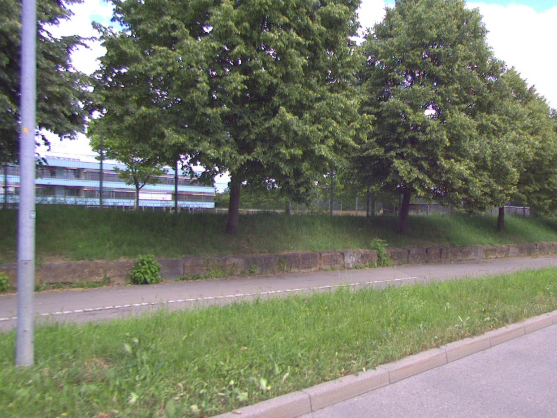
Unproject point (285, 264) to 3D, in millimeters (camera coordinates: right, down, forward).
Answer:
(254, 1735, 14360)

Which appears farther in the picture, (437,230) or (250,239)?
(437,230)

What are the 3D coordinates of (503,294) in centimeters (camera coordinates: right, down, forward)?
(413, 152, 785)

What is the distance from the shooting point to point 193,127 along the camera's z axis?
12.8 m

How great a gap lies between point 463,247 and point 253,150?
12786 mm

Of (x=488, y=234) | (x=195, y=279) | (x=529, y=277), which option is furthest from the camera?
(x=488, y=234)

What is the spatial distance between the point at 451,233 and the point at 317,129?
42.6 ft

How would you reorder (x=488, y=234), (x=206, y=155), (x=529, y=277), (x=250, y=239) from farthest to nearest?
(x=488, y=234) → (x=250, y=239) → (x=206, y=155) → (x=529, y=277)

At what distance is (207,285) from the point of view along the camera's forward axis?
11131 millimetres

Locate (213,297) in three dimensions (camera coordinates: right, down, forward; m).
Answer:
(-1.33, 1.76, 9.28)

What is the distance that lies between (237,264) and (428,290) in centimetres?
689

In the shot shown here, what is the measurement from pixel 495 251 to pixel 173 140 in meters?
17.6

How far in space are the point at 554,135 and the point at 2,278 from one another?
78.8 ft

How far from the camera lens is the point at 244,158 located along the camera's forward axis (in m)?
11.3

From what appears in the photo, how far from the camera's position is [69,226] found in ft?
41.7

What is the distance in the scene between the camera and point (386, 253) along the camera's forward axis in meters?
17.0

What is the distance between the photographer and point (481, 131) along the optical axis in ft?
59.7

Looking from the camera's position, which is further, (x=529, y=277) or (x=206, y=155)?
(x=206, y=155)

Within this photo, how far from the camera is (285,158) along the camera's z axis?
11.7 metres

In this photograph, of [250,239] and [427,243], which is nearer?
[250,239]

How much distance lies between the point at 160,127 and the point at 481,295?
8.45 meters

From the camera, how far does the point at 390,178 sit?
16854mm

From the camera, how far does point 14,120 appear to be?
34.5 ft
